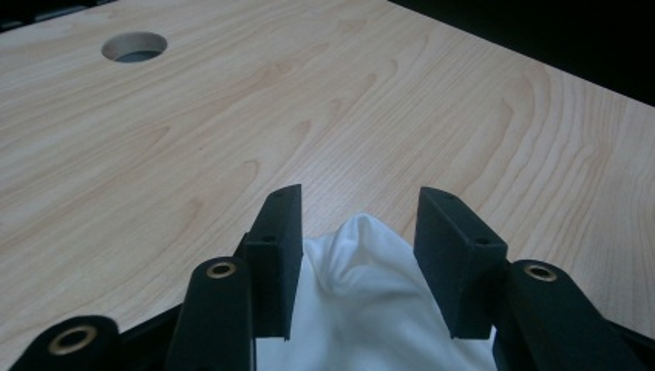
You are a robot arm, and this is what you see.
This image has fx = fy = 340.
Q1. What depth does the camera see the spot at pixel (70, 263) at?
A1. Somewhere near 155 mm.

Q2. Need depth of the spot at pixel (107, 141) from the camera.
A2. Close to 206 mm.

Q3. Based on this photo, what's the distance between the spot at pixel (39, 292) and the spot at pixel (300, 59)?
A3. It's about 230 mm.

